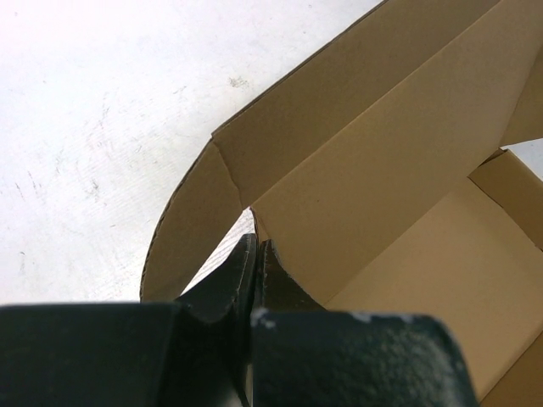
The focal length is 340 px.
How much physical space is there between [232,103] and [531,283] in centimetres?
39.0

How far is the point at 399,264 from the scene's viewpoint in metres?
0.359

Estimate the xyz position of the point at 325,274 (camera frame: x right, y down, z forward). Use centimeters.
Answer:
(4.6, 5.5, 27.4)

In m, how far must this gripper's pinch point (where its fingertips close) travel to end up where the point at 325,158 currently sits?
0.058

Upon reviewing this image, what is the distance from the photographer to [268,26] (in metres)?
0.402

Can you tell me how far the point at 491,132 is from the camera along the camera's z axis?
0.299 metres

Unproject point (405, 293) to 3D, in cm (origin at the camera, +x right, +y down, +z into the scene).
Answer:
(14.3, 9.2, 35.2)

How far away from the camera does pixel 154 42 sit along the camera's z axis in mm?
386

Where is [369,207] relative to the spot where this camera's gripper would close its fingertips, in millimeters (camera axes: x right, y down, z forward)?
(78, -17, 94)

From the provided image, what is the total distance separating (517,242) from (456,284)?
93 mm

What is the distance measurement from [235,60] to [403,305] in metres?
0.333

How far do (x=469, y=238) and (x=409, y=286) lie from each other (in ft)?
0.300

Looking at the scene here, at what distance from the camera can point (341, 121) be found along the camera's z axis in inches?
6.26

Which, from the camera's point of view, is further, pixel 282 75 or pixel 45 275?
pixel 282 75

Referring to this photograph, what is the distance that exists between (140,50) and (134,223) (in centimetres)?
20.2

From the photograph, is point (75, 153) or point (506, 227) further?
point (506, 227)

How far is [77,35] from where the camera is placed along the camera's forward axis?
0.380 meters

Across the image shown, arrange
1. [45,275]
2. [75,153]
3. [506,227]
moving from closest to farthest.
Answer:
[45,275] → [75,153] → [506,227]

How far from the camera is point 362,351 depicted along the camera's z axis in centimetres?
3.1

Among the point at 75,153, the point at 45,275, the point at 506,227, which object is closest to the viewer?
the point at 45,275

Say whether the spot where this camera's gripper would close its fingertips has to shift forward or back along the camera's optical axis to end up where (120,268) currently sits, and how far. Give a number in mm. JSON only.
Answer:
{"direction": "forward", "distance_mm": 187}

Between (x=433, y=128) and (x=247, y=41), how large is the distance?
0.868ft

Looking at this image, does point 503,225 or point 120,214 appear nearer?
point 120,214

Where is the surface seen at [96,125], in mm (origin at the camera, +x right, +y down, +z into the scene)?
(-190, -90, 362)

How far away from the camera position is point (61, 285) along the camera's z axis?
0.329m

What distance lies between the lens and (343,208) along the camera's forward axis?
0.219 meters

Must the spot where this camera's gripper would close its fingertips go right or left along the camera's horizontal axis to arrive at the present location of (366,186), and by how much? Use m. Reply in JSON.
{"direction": "right", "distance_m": 0.068}
